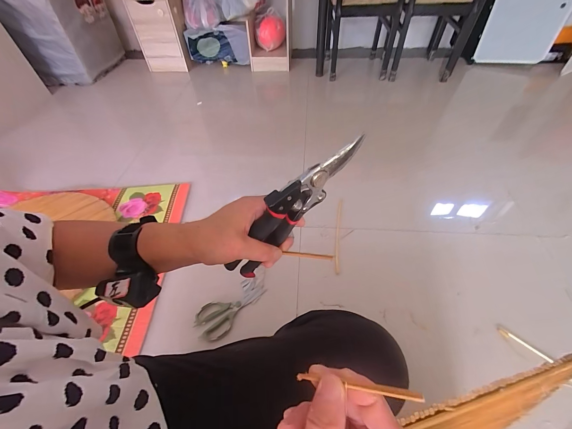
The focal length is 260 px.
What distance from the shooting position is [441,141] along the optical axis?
7.309 feet

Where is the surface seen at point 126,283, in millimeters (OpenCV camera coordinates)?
(-172, 74, 284)

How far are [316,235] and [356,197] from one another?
116.8 centimetres

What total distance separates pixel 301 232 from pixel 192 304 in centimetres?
42.2

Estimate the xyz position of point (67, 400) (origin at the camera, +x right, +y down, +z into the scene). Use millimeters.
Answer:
(-153, 130, 184)

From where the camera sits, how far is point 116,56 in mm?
2025

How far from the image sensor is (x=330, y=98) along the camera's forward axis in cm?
216.2

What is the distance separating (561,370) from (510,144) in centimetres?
238.1

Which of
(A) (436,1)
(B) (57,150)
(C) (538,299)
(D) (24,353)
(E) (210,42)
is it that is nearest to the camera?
(D) (24,353)

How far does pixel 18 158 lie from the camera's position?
150.2cm

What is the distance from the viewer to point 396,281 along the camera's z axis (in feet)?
2.58

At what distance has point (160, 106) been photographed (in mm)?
1988

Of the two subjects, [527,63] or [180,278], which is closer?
[180,278]

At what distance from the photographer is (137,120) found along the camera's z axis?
192.7cm

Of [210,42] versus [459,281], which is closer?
[459,281]

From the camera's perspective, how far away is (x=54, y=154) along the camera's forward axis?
1641 mm

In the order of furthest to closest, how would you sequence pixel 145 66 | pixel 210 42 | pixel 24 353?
pixel 145 66
pixel 210 42
pixel 24 353

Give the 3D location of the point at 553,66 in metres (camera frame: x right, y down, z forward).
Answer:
(1.710, -0.948, 1.683)

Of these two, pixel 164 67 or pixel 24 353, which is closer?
pixel 24 353

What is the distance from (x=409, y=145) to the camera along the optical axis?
2.34m

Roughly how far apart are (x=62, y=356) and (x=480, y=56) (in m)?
2.47

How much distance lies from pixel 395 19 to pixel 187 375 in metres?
1.97

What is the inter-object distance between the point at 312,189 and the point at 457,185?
2.67m
